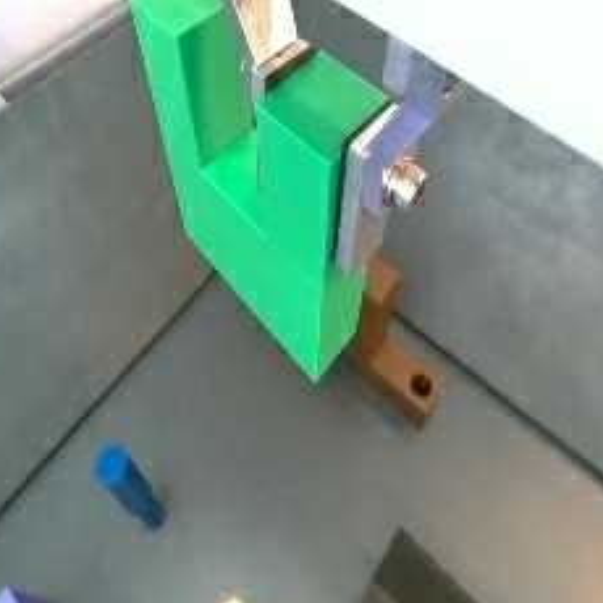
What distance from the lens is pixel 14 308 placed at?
0.347 m

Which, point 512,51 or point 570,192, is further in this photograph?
point 570,192

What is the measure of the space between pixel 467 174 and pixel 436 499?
0.215 m

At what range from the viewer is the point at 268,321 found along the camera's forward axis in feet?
0.675

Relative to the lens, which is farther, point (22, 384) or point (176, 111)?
point (22, 384)

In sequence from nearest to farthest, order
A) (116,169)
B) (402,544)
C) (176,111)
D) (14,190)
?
1. (176,111)
2. (402,544)
3. (14,190)
4. (116,169)

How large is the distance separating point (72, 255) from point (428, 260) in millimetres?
344

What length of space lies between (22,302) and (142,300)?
10.6 centimetres

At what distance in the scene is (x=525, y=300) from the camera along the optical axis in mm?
369

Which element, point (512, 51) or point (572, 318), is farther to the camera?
point (572, 318)

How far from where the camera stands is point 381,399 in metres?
0.398

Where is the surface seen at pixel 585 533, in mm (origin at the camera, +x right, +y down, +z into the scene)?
(233, 143, 342)

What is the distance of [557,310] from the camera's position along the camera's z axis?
13.95 inches

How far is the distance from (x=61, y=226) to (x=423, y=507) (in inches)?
14.74

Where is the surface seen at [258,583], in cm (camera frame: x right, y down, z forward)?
(-3.5, 17.0, 32.9)

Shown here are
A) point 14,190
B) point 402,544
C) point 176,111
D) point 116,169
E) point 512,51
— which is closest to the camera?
point 512,51

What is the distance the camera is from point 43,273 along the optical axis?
0.362 m

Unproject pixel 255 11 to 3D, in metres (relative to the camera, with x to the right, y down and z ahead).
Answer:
(-0.014, -0.068, 0.127)

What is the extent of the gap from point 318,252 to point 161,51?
89mm

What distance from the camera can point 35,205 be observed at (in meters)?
0.356

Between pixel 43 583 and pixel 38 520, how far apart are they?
0.041 m

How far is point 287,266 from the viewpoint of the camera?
0.545 ft

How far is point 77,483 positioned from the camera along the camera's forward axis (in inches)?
14.38
